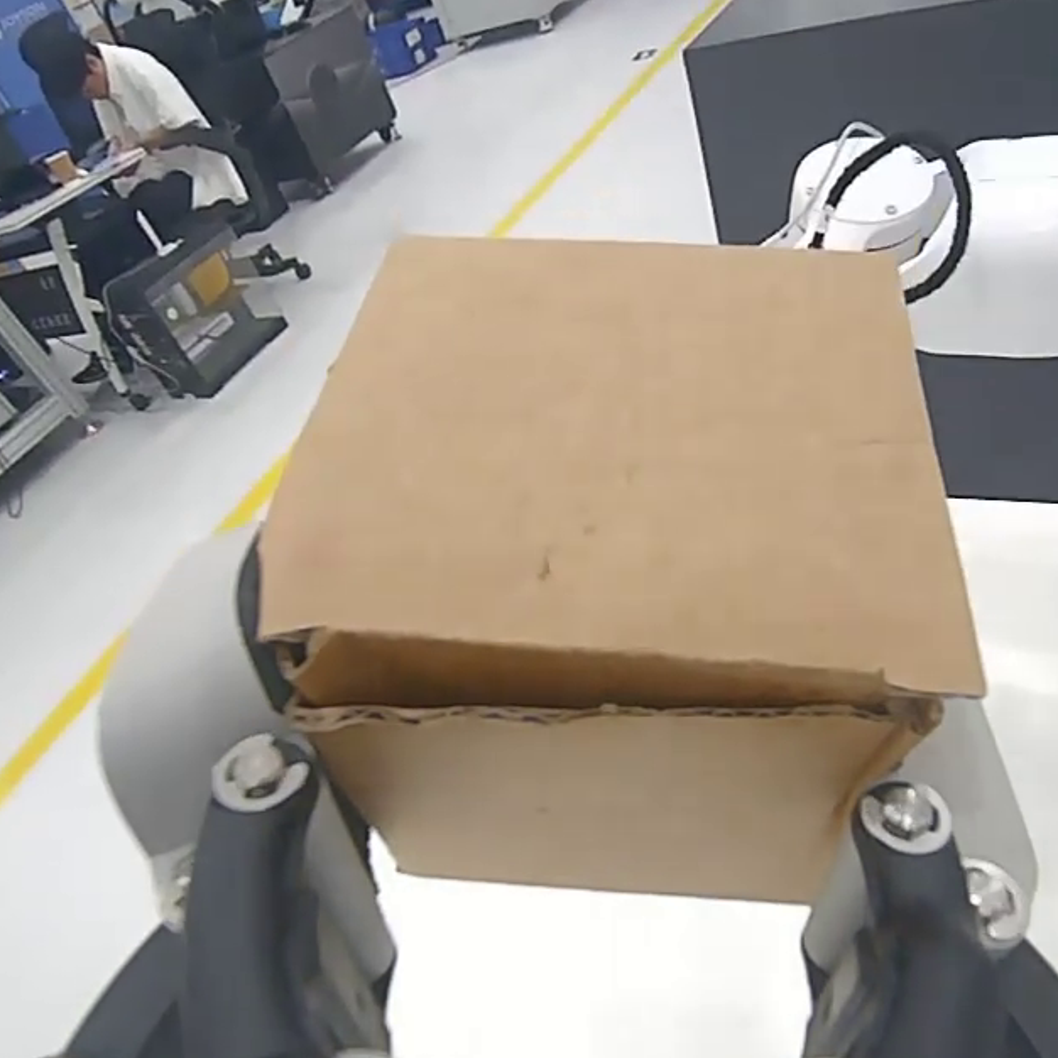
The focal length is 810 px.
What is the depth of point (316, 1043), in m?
0.068
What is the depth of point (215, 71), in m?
3.519
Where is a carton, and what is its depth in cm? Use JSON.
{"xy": [617, 548], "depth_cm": 9.1}
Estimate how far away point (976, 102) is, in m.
0.920
